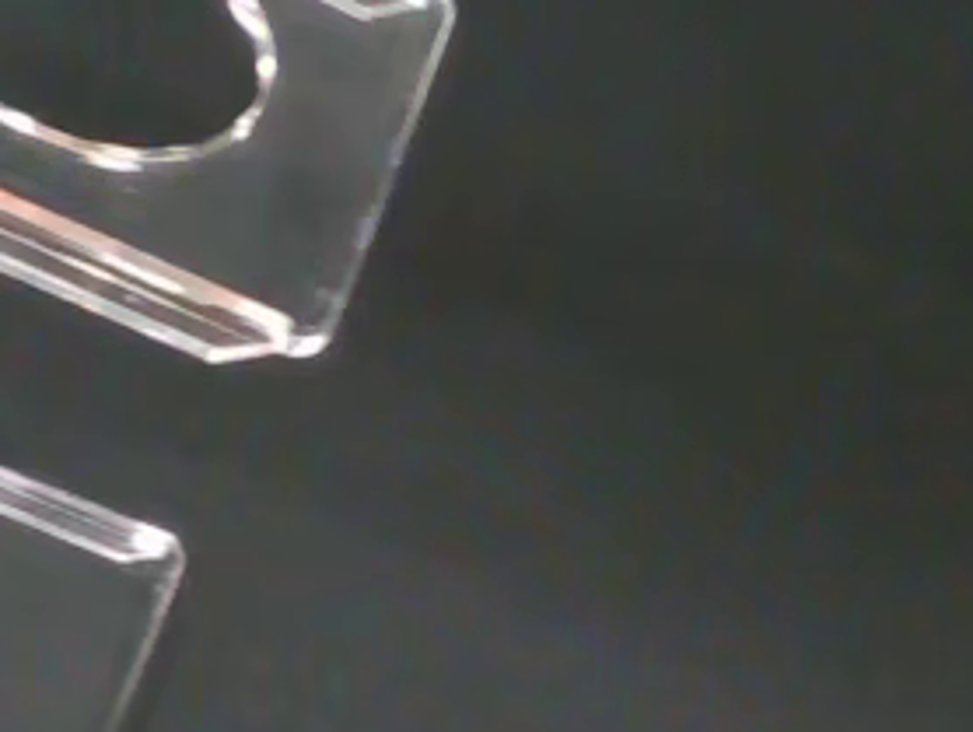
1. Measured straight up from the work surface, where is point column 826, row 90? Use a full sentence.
Measured up from the work surface, point column 826, row 90 is at 0.0 cm.
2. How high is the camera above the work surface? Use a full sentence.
The camera is 39.9 cm above the work surface.
